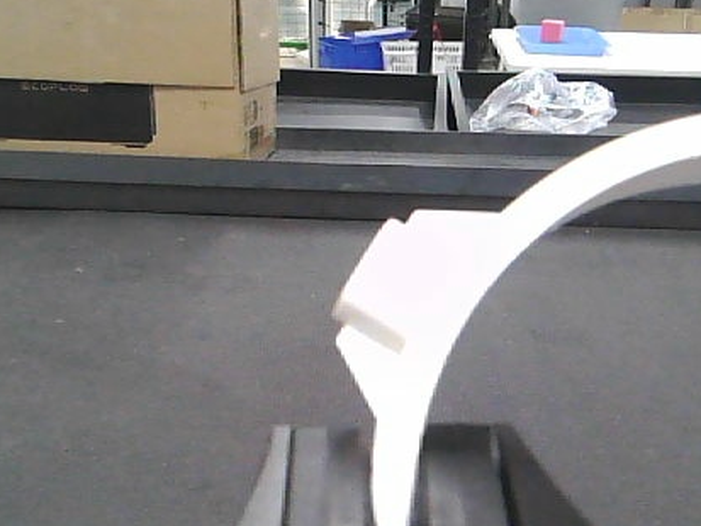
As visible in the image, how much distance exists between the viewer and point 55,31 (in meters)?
1.095

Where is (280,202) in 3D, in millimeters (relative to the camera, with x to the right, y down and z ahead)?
(-92, -81, 1135)

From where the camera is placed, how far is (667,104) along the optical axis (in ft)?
6.855

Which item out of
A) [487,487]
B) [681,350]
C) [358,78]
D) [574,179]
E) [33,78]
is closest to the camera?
[487,487]

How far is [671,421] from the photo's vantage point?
2.322ft

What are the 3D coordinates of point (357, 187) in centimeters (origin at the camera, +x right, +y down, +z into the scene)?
(1.0, -10.0, 111.7)

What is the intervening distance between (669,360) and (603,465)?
7.47 inches

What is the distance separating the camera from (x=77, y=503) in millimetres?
626

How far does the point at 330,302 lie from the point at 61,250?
356 millimetres

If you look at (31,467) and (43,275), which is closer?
(31,467)

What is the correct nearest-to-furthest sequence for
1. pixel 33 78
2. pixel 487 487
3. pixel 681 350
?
1. pixel 487 487
2. pixel 681 350
3. pixel 33 78

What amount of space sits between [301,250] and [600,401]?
0.441 meters

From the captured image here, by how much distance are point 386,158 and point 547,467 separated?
0.746 metres

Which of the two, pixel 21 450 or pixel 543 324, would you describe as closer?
pixel 21 450

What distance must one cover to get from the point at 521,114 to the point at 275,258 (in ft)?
3.356

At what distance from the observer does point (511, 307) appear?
90.1 centimetres

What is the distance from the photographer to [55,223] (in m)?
1.129

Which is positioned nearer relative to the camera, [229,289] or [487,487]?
[487,487]

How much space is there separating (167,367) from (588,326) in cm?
42.3

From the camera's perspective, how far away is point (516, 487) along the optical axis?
0.316 ft

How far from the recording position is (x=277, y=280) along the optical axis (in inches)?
38.09

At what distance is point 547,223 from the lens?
131 millimetres

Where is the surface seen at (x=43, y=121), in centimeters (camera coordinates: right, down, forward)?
(-40.4, -18.8, 114.1)
